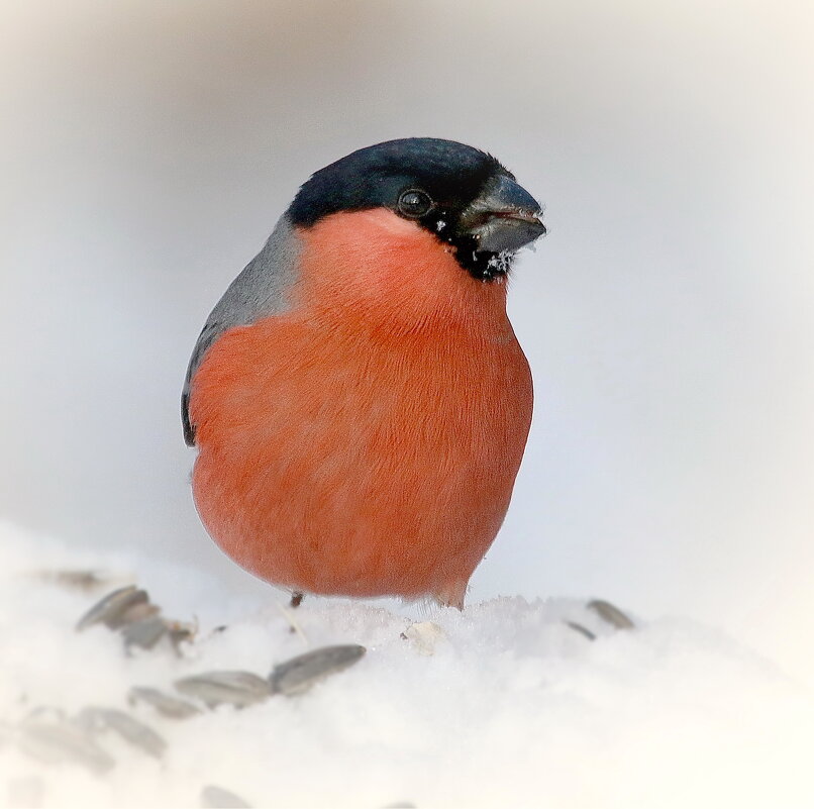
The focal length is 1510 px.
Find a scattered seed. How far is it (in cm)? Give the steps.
Pixel: (63, 745)
Endpoints: (20, 732), (114, 762)
Size in the image = √((114 − 20)² + (762 − 732)²) = 99 px
Real size ≈ 1.3 cm
Depth = focal length × real size / size in the image = 1510 × 1.3 / 99 = 19.8 cm
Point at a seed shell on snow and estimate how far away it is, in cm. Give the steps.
Pixel: (225, 688)
Endpoints: (175, 686), (271, 691)
Size in the image = √((271 − 175)² + (691 − 686)²) = 96 px
Real size ≈ 1.3 cm
Depth = focal length × real size / size in the image = 1510 × 1.3 / 96 = 20.4 cm
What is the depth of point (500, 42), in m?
0.301
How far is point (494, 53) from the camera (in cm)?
30.3
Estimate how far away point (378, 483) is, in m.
0.240
